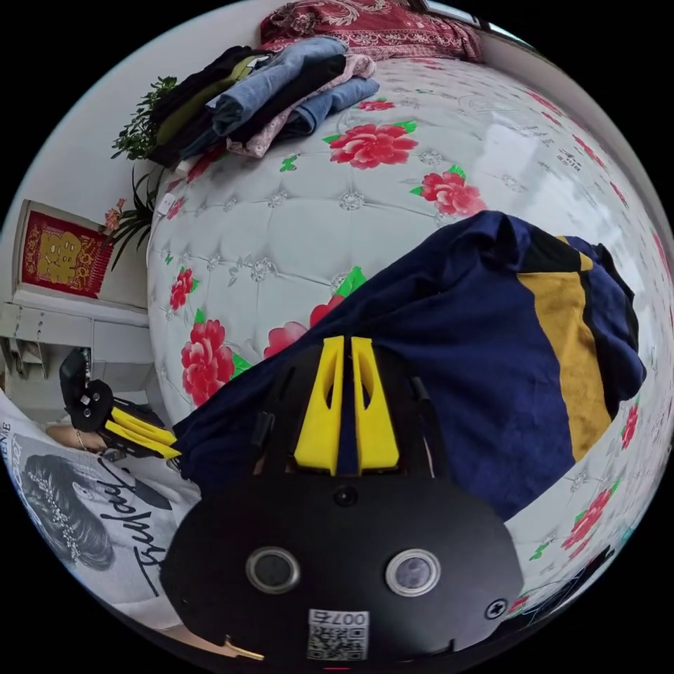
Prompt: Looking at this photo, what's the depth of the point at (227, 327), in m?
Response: 0.228 meters

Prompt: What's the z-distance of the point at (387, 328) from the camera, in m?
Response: 0.156 meters

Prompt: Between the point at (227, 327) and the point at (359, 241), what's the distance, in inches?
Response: 7.4 inches

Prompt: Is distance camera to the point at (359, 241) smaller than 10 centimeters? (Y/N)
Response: N

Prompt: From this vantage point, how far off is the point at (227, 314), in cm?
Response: 22.9 centimeters

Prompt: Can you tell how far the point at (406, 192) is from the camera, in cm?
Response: 17.5 centimeters

